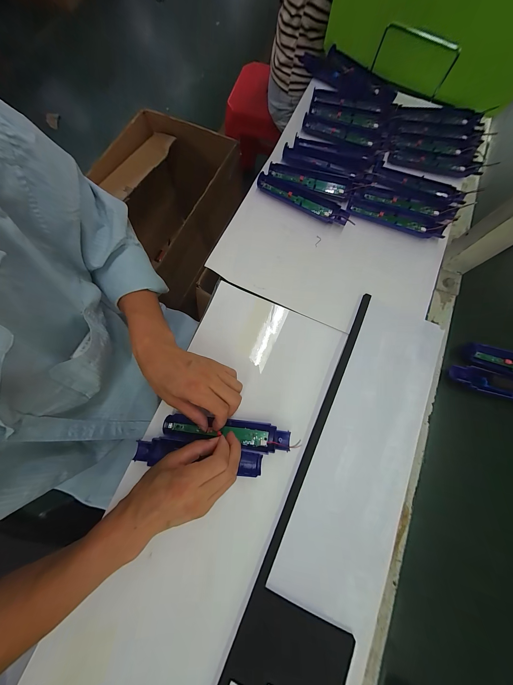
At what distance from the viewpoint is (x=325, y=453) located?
0.327 metres

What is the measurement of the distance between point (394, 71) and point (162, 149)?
2.321ft

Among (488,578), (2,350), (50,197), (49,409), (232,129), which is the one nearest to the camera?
(2,350)

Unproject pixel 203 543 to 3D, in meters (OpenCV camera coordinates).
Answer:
(-0.069, 0.264, 0.296)

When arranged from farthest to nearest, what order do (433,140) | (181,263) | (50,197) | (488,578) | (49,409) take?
(181,263)
(433,140)
(488,578)
(49,409)
(50,197)

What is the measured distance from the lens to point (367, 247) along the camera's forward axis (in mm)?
398

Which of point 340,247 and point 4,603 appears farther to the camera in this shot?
point 340,247

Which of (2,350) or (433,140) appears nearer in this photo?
(2,350)

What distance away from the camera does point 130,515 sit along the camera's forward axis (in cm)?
23.9

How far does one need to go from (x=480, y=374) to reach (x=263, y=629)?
0.464 metres

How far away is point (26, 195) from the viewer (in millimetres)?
201

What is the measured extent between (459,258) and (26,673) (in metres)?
0.802

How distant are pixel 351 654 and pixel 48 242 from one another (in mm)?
586

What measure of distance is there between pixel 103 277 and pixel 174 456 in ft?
0.862

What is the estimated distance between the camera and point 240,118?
2.975 feet

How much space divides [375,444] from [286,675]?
0.937 ft

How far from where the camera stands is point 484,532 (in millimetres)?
340

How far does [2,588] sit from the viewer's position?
0.235 m

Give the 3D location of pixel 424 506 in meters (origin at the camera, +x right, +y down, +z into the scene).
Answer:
(0.282, 0.275, 0.377)

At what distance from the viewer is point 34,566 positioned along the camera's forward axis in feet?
0.813

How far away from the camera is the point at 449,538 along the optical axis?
0.348 metres

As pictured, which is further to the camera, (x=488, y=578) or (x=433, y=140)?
(x=433, y=140)

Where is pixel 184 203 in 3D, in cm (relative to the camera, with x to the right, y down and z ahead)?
(-34.1, -66.1, 107.2)
